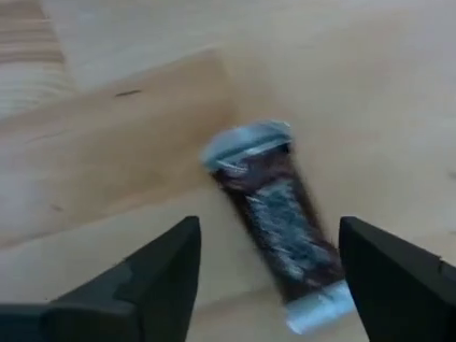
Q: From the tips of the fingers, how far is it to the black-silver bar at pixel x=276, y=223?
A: It measures 0.5 centimetres.
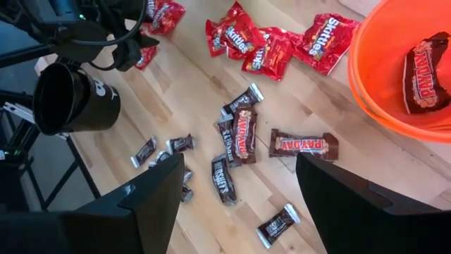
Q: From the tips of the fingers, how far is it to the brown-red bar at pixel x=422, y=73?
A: It measures 27.3 centimetres.
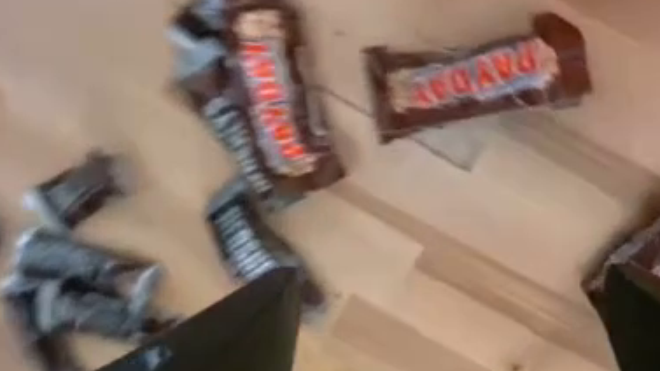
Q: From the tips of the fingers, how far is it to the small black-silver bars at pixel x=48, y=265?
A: It measures 29.6 centimetres.
